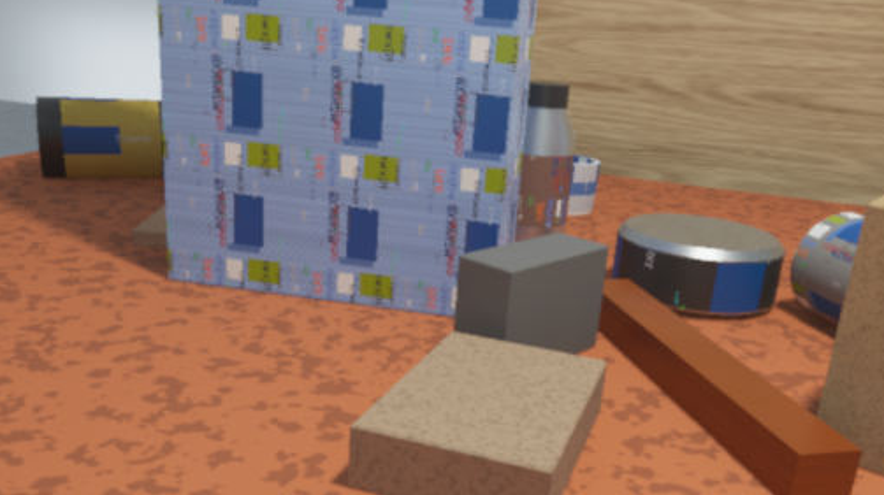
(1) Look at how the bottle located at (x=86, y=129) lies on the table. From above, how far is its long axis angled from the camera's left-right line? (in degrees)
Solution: 21 degrees
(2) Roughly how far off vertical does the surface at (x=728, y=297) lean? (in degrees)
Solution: 0 degrees
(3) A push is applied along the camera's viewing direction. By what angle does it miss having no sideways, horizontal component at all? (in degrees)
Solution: 75 degrees
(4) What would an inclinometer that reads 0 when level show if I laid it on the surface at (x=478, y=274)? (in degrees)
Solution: 90 degrees
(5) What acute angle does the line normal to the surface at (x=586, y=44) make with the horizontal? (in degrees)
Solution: 0 degrees
